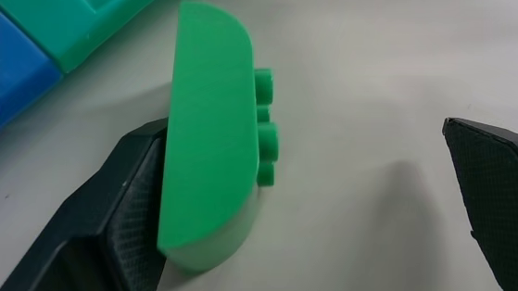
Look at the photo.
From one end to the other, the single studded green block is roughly 61 mm.
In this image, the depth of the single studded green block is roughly 74 mm.
